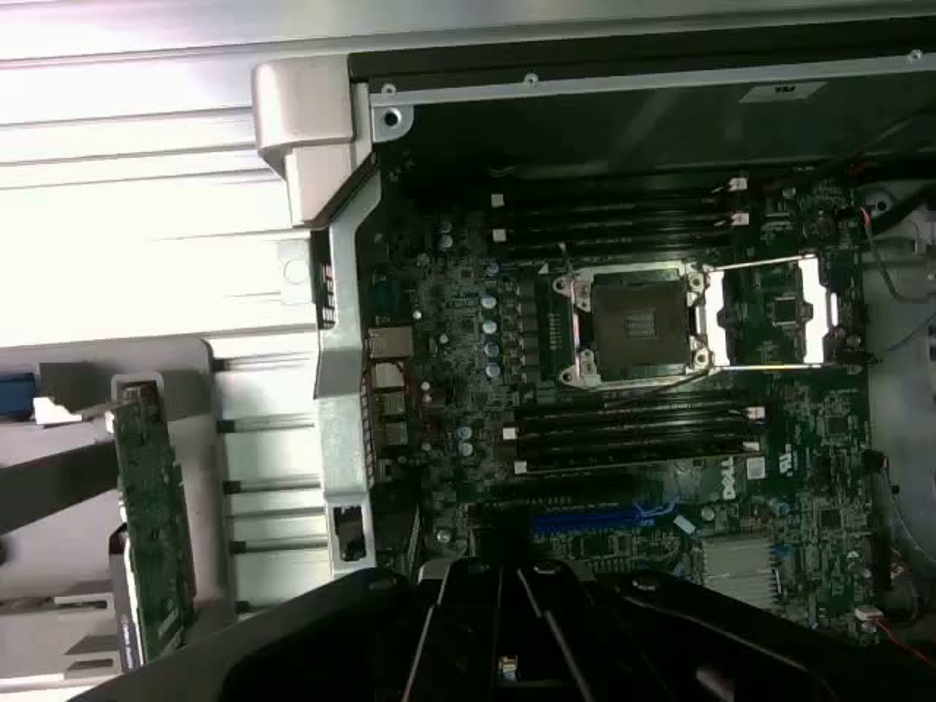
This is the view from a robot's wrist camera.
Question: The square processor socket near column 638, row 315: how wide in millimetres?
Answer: 58 millimetres

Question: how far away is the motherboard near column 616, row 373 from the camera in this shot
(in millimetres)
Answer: 354 millimetres

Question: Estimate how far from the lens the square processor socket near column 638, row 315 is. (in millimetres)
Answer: 352 millimetres

